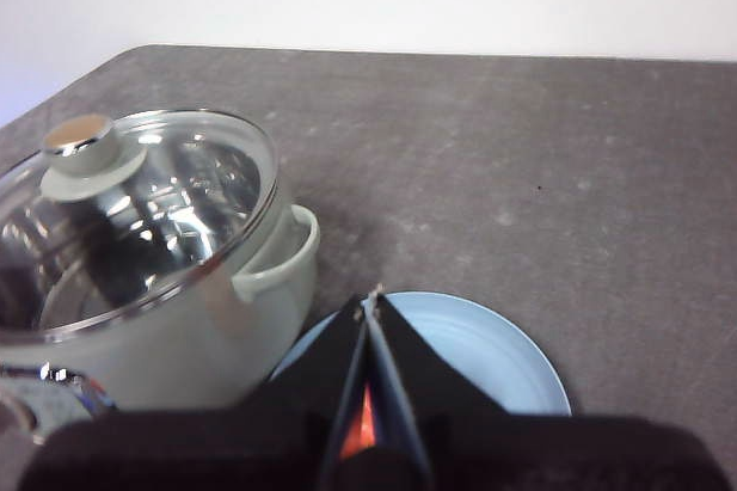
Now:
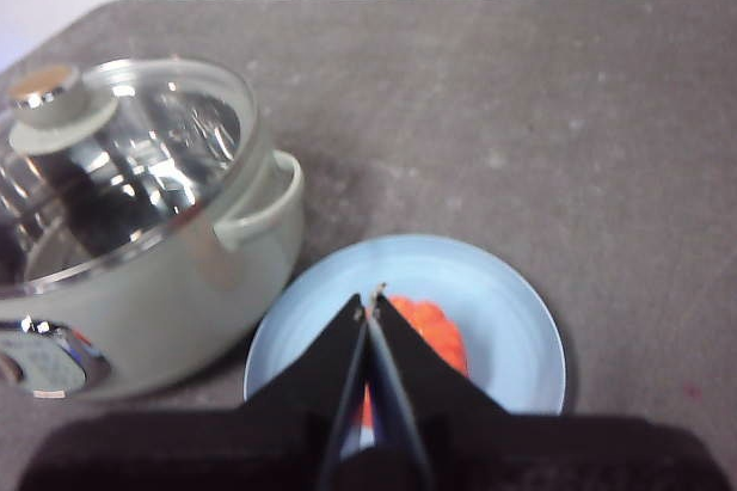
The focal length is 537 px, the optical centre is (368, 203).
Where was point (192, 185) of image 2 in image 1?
[210, 233]
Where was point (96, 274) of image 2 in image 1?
[115, 324]
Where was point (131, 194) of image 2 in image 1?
[149, 238]
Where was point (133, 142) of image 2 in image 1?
[154, 188]
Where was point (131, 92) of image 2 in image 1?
[158, 140]
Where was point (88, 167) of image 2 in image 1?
[110, 211]
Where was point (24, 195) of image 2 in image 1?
[46, 235]
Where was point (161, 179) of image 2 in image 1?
[180, 225]
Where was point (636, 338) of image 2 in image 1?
[644, 406]
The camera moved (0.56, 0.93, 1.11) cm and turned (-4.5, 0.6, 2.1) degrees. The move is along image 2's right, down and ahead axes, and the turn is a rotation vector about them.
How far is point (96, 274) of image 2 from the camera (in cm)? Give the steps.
Same point in image 1: (115, 324)
Lens distortion: small
Without the rotation = (115, 324) rotated by (4.5, -0.6, -2.1) degrees = (116, 290)
Disparity in x = 116 − 96 = 20 px
Pixels from centre = 116 − 368 = -252 px
Depth = (focal length × move right − pixels from centre × move ahead) ÷ disparity = (537 × 0.56 − (-252) × 1.11) ÷ 20 = (300.72 − (-279.72)) ÷ 20 = 580.44 ÷ 20 = 29.0 cm
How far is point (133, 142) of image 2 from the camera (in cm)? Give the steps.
Same point in image 1: (154, 188)
Lens distortion: small
Without the rotation = (154, 188) rotated by (4.5, -0.6, -2.1) degrees = (145, 154)
Disparity in x = 145 − 133 = 12 px
Pixels from centre = 145 − 368 = -223 px
Depth = (focal length × move right − pixels from centre × move ahead) ÷ disparity = (537 × 0.56 − (-223) × 1.11) ÷ 12 = (300.72 − (-247.53)) ÷ 12 = 548.25 ÷ 12 = 45.7 cm
